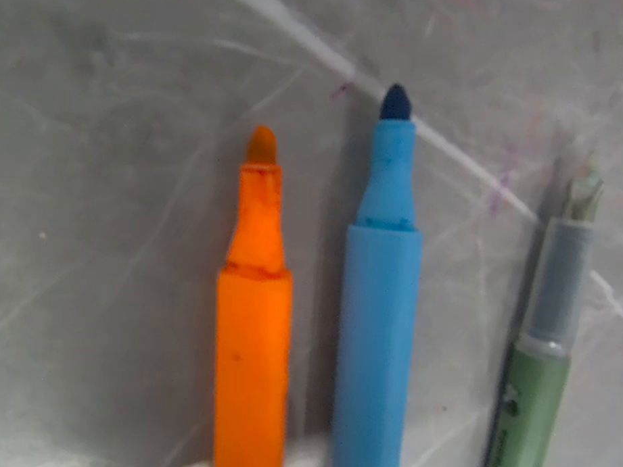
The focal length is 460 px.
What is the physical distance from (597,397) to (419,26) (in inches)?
4.13

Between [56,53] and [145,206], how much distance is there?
3.0 centimetres

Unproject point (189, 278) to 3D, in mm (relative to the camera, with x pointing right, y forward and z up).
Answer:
(-26, 93, -9)

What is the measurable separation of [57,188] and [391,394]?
0.076 m

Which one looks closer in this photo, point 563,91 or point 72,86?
point 72,86

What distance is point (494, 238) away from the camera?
0.115m

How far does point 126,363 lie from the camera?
0.298 feet

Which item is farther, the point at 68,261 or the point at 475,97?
the point at 475,97

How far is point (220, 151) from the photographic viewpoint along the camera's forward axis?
0.301ft

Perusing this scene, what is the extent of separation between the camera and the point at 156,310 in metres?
0.091

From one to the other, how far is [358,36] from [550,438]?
105 millimetres

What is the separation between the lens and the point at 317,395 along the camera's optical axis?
0.106 meters

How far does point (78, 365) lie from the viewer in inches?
3.44

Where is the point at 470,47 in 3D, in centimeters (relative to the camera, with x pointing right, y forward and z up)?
(3.3, 10.7, 3.7)

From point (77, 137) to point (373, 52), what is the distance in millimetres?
61

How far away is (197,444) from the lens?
0.321ft

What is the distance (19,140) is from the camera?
79 mm

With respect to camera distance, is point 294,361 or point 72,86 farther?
point 294,361

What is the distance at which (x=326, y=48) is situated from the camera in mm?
96

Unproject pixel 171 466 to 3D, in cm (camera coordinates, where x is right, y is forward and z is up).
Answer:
(-3.2, 9.7, -5.0)

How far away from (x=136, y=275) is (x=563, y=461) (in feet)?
0.410
